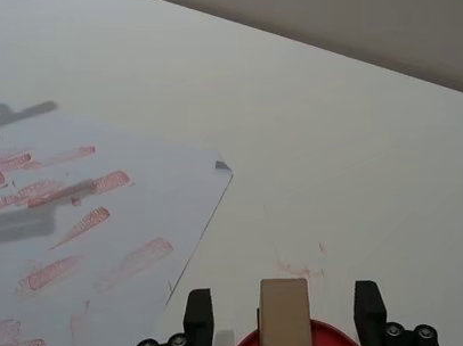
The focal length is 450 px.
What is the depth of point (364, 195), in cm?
26.9
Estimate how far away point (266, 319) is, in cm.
15.3
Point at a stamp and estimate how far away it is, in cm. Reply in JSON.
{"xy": [286, 336], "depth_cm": 15.0}
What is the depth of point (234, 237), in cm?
25.0
